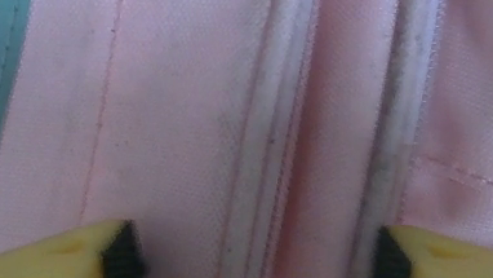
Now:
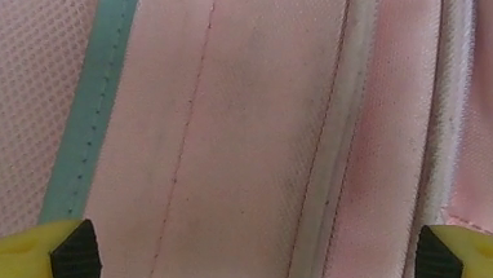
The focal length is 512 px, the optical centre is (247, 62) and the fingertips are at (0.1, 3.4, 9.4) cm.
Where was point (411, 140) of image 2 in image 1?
[371, 64]
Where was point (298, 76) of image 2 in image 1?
out of view
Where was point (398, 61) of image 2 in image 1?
out of view
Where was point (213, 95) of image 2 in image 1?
[140, 18]
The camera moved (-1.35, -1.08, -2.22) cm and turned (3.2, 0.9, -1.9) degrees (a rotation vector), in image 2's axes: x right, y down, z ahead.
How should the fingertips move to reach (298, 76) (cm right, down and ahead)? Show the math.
In image 1: out of view, so can't triangulate
Depth by eye ~ 11.6 cm
Right of the camera = (x - centre x) * depth / focal length = (298 - 247) * 11.6 / 512 = 1.2 cm
Down from the camera = (y - centre y) * depth / focal length = (76 - 62) * 11.6 / 512 = 0.3 cm
Offset = (right, down, depth) - fingertips = (1.2, 0.3, 11.6) - (0.1, 3.4, 9.4) = (1.1, -3.1, 2.2) cm
Would the fingertips close on that exact spot? no
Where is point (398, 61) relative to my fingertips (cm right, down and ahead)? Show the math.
In image 1: out of view, so can't triangulate
Depth by eye ~ 11.9 cm
Right of the camera = (x - centre x) * depth / focal length = (398 - 247) * 11.9 / 512 = 3.5 cm
Down from the camera = (y - centre y) * depth / focal length = (61 - 62) * 11.9 / 512 = 0.0 cm
Offset = (right, down, depth) - fingertips = (3.5, 0.0, 11.9) - (0.1, 3.4, 9.4) = (3.4, -3.4, 2.5) cm
Would the fingertips close on that exact spot? no
